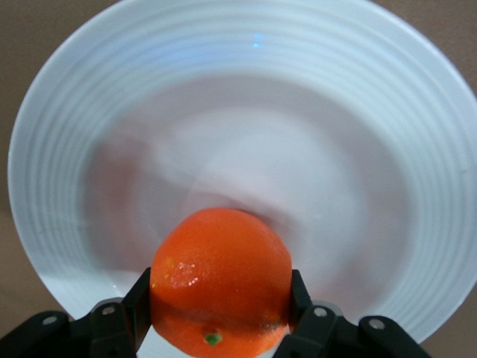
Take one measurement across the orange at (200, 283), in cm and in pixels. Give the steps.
Physical size ≈ 6.3 cm
Edges: (150, 283), (290, 283)
Size in the image = 290 - 150 = 140 px
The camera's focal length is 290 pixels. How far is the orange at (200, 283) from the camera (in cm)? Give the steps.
Distance from the camera = focal length * physical size / size in the image = 290 * 6.3 / 140 = 13.1 cm
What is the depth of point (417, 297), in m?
0.144
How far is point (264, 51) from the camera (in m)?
0.118
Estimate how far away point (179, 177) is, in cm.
15.0
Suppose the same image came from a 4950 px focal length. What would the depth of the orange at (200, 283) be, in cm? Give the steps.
Distance from the camera = focal length * physical size / size in the image = 4950 * 6.3 / 140 = 222.8 cm
